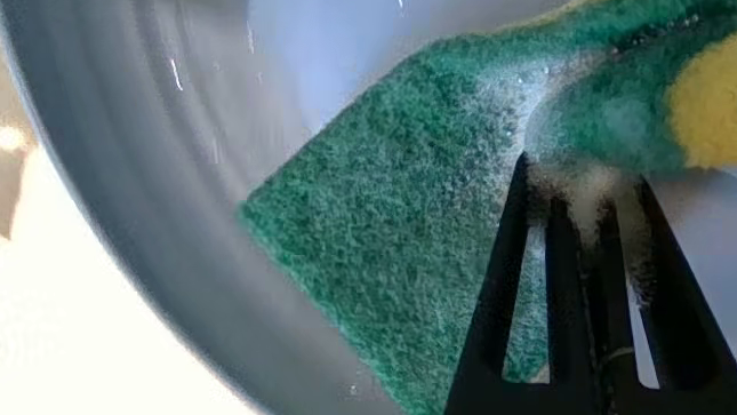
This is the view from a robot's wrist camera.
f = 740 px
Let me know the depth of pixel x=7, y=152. 424 mm
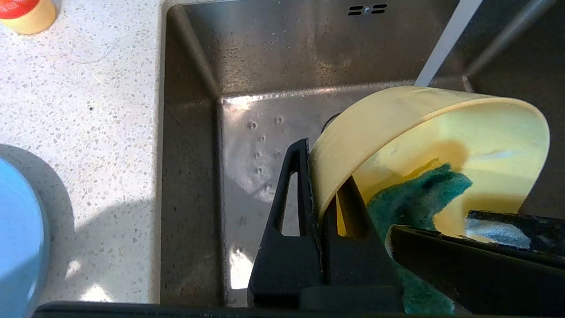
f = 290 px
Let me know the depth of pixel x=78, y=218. 250 mm
